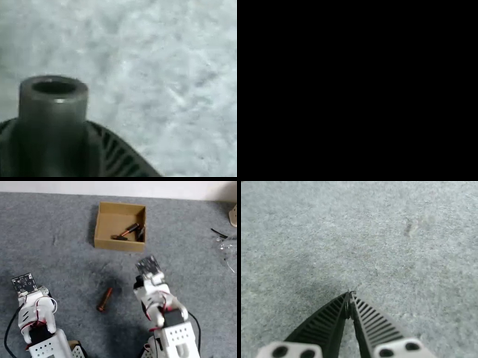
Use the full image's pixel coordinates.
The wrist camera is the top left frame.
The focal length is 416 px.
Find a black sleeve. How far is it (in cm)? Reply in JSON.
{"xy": [52, 137], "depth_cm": 11.1}
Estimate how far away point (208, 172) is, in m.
0.21
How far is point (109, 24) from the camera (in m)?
0.23
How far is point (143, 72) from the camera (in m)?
0.22
